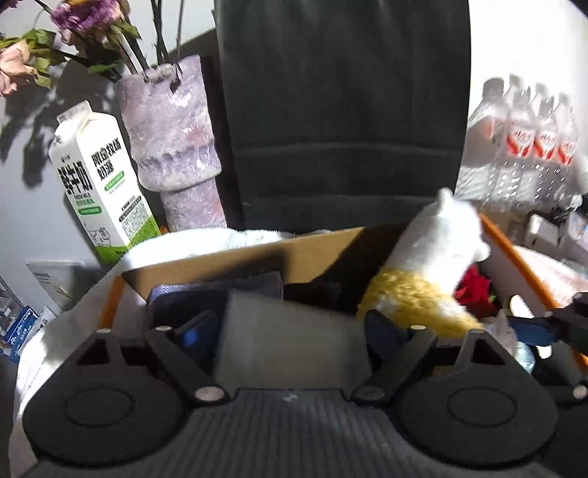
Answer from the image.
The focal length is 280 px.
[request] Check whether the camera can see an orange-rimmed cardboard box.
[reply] yes
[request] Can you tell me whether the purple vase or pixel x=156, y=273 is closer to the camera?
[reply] pixel x=156, y=273
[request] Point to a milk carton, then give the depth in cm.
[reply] x=96, y=176, 24.0 cm
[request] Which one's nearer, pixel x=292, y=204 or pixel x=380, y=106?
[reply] pixel x=380, y=106
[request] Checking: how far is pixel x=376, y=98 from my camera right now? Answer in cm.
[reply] 23.1 cm
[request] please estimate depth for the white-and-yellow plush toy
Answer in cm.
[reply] 15.1 cm
